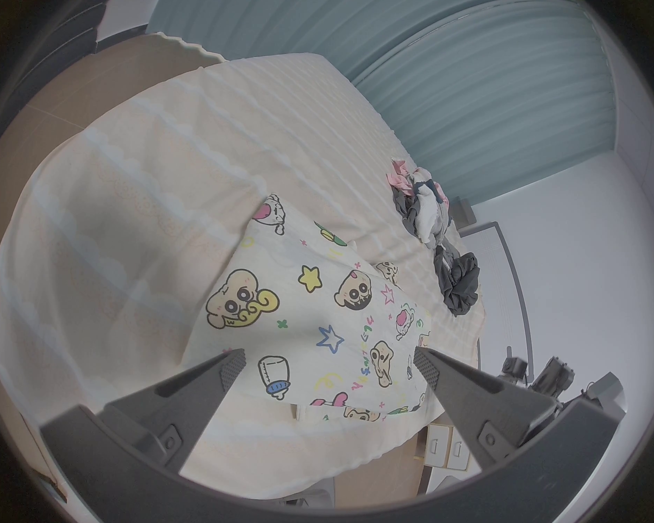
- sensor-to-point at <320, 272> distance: 15.4 cm
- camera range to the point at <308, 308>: 14.2 cm
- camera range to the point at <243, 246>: 13.4 cm
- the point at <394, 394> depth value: 17.4 cm
